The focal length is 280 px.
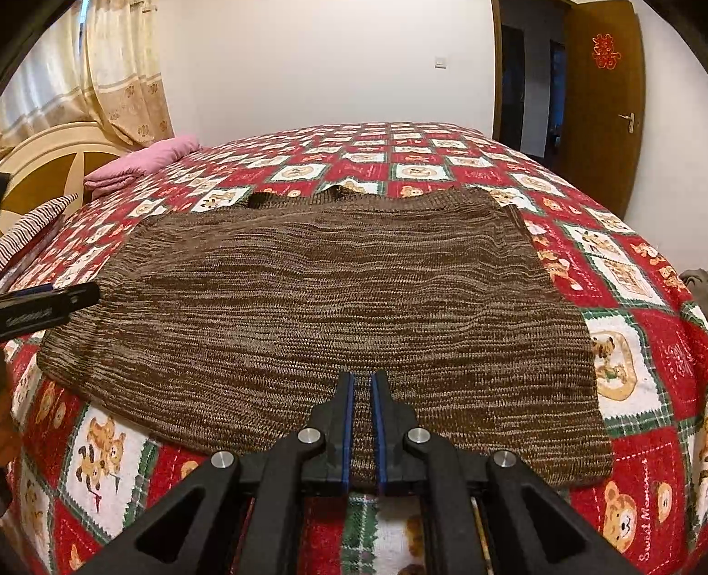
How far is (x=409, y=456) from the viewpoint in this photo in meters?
0.06

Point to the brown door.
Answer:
[597,98]

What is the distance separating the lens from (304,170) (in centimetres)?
40.6

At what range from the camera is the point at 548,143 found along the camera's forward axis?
278.9cm

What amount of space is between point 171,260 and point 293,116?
6.165 ft

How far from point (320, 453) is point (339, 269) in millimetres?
119

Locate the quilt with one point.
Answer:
(630,358)

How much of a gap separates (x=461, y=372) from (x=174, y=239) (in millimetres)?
267

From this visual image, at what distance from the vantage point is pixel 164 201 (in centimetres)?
44.8

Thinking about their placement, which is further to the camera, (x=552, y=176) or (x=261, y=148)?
(x=261, y=148)

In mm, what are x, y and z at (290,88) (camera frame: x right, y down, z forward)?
(-425, -1356, 1523)

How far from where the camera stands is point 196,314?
14.3cm

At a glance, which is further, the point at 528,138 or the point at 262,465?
the point at 528,138

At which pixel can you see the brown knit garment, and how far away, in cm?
(329, 313), 14.0 cm

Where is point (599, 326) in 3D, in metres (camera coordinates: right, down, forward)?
(0.151, 0.020, 0.123)

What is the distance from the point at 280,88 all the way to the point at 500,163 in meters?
1.75

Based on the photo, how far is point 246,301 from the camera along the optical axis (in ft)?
0.49

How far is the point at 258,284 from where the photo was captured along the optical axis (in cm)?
16.0

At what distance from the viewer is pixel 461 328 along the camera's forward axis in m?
0.12

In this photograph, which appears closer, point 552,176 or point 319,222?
point 319,222
